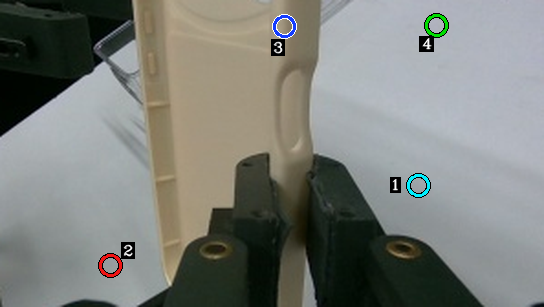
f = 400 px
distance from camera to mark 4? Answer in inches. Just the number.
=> 13.1
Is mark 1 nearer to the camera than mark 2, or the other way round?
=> mark 1
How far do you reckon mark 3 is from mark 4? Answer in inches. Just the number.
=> 12.1
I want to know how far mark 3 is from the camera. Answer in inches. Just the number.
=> 2.7
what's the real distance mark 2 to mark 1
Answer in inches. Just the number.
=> 8.4
